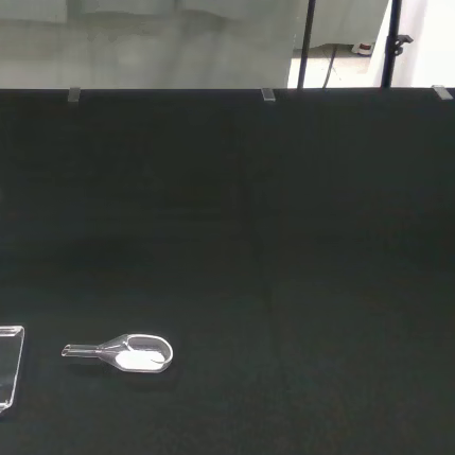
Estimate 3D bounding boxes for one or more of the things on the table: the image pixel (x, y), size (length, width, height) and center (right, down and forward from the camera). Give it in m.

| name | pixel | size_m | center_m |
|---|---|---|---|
| clear plastic scoop | [144, 353] | [0.105, 0.028, 0.022] | [-0.104, 0.121, 0.610] |

